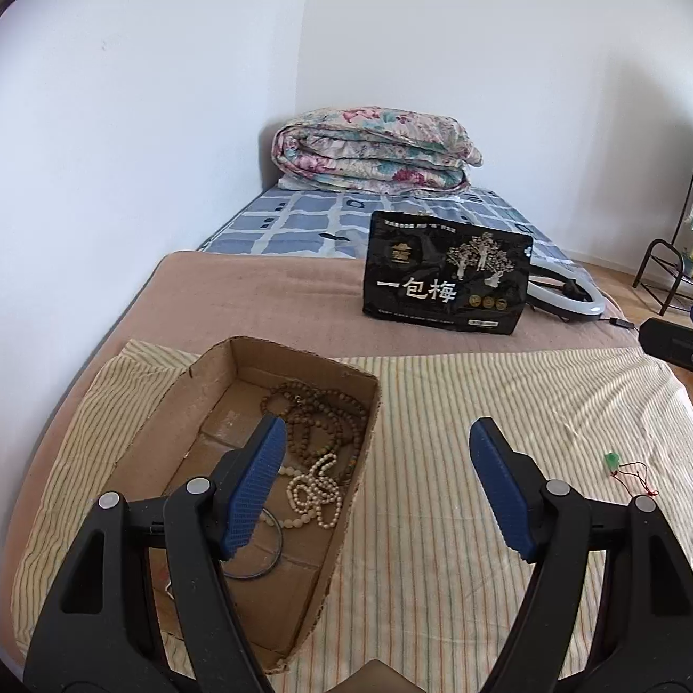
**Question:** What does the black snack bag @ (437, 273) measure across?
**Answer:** Around 15.1 cm

